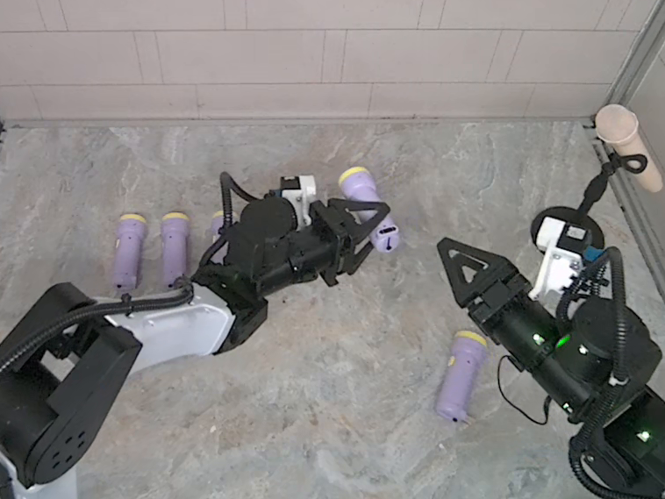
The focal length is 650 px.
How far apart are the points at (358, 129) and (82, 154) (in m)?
0.505
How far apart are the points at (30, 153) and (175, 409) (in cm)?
54.9
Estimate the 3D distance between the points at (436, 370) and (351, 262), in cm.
25.2
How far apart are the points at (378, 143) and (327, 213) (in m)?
0.452
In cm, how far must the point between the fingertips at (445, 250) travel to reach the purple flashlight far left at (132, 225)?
50.2
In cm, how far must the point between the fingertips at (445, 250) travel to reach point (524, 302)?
10.4
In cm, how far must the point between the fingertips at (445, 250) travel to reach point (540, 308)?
11.6
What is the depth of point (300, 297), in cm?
97.9
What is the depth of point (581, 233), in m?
0.642
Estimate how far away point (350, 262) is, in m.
0.772
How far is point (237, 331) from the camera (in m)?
0.683
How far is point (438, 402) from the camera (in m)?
0.863
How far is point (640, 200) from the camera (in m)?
1.148
